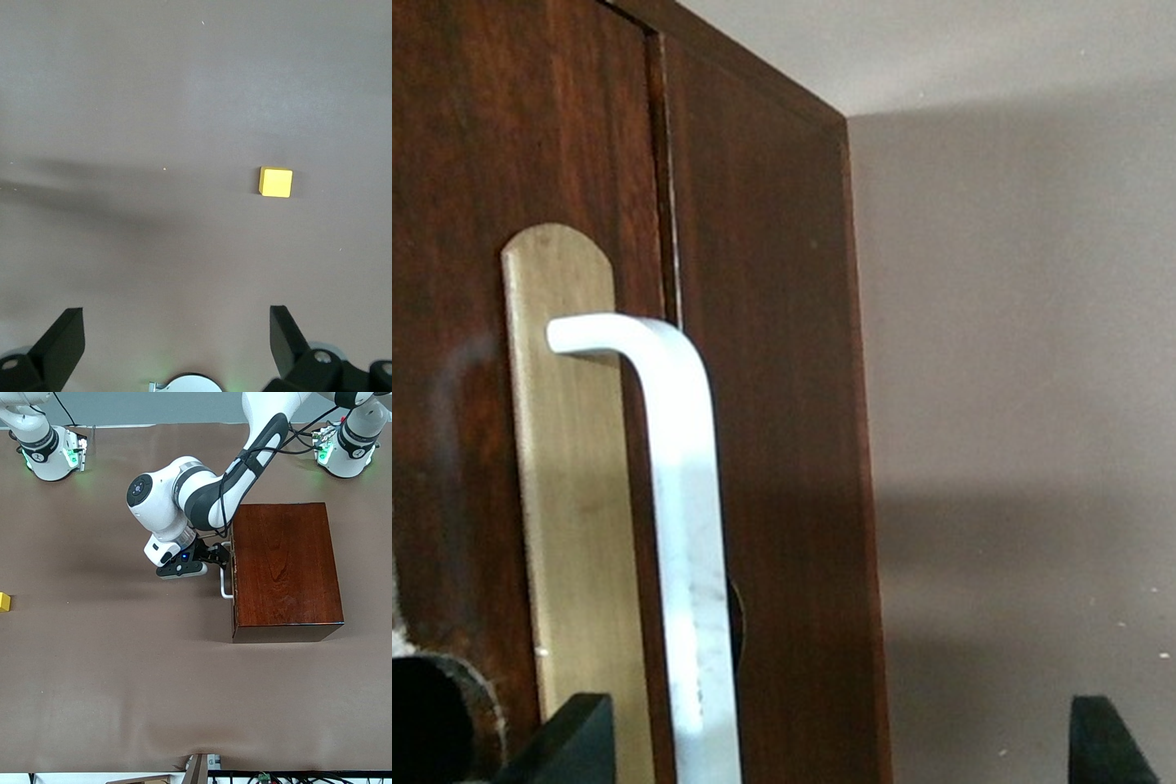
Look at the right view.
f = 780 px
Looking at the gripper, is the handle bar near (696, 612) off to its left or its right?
It's left for the handle bar near (696, 612).
